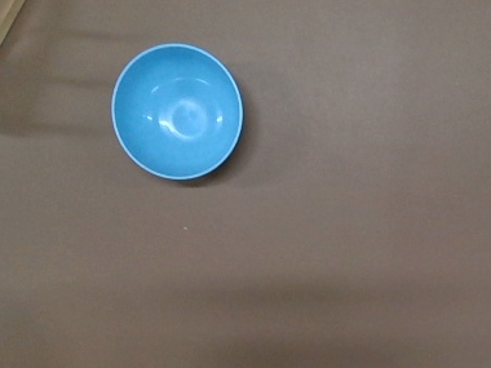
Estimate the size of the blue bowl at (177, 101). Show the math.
True span ≈ 13.5 cm
Opposite edges: (177, 44), (177, 178)
Apparent span = 178 - 44 = 134 px
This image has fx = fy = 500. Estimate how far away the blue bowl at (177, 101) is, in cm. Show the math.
Depth = focal length · true span / apparent span = 500 · 13.5 / 134 = 50.4 cm
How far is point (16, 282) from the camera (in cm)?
59.4
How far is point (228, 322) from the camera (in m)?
0.597
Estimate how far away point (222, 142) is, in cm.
54.4
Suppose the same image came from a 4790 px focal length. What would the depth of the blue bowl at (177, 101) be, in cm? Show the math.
Depth = focal length · true span / apparent span = 4790 · 13.5 / 134 = 482.6 cm
